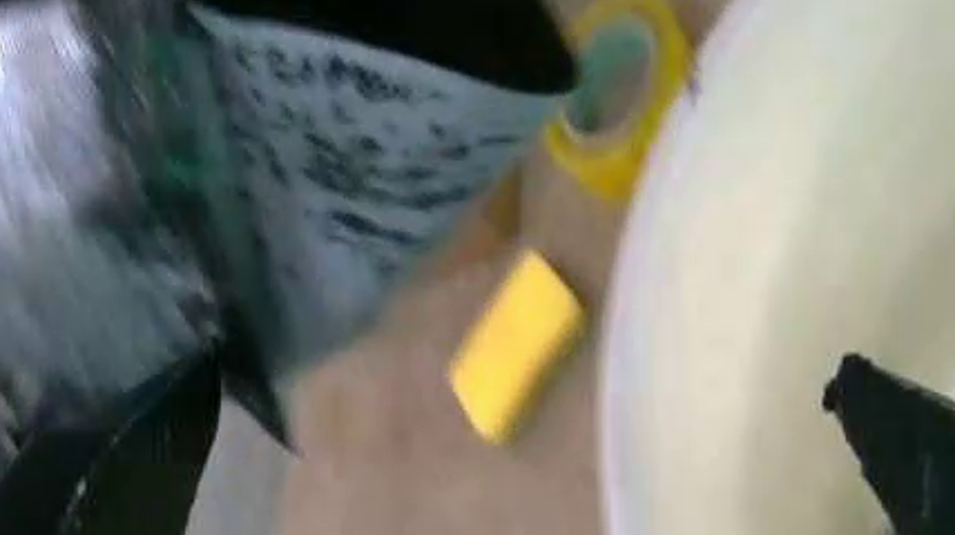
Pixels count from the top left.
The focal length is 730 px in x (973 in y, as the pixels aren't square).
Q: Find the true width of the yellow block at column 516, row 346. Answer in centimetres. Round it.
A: approx. 7 centimetres
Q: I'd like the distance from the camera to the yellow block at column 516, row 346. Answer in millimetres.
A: approx. 565 millimetres
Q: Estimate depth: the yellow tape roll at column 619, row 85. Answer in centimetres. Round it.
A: approx. 58 centimetres
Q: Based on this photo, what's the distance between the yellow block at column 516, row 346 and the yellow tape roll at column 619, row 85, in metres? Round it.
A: approx. 0.18 metres
